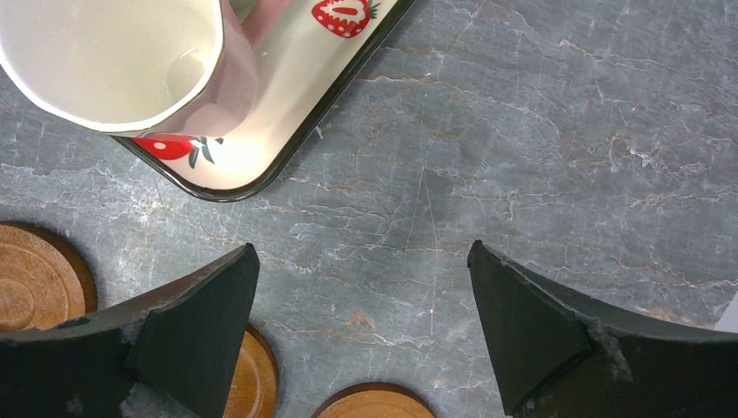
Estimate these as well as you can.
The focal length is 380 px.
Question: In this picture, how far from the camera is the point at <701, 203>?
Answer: Looks like 29 cm.

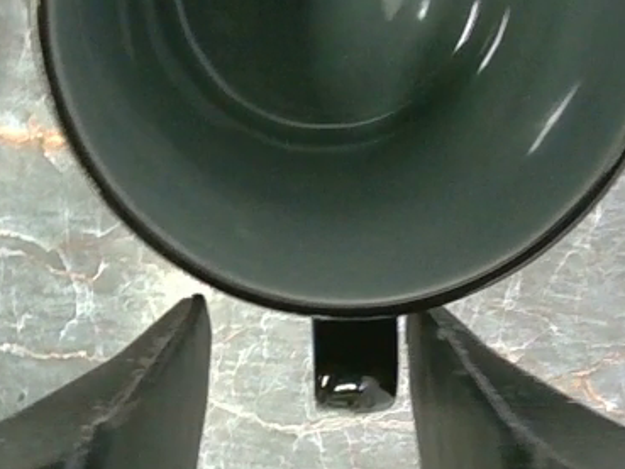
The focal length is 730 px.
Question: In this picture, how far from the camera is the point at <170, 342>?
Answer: Looks like 11 cm.

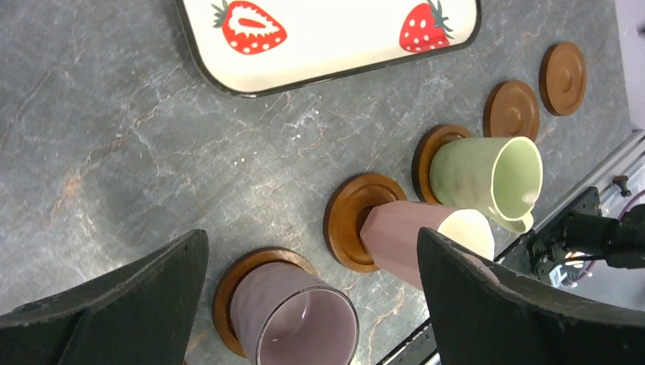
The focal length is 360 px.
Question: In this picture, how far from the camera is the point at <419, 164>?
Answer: Looks like 42 cm.

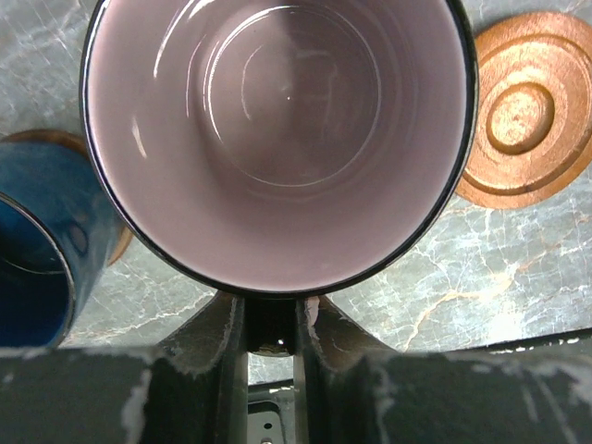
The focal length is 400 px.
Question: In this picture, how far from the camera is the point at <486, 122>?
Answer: Looks like 23 cm.

